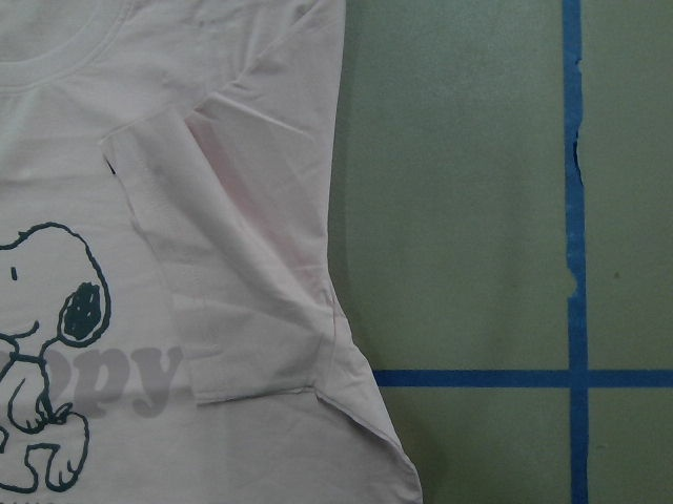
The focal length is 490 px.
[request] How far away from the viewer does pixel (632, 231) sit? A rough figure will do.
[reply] 266 millimeters
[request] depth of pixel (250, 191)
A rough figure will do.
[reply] 290 millimeters
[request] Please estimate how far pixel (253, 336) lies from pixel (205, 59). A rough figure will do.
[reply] 169 millimeters
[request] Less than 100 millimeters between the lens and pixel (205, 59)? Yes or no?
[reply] no
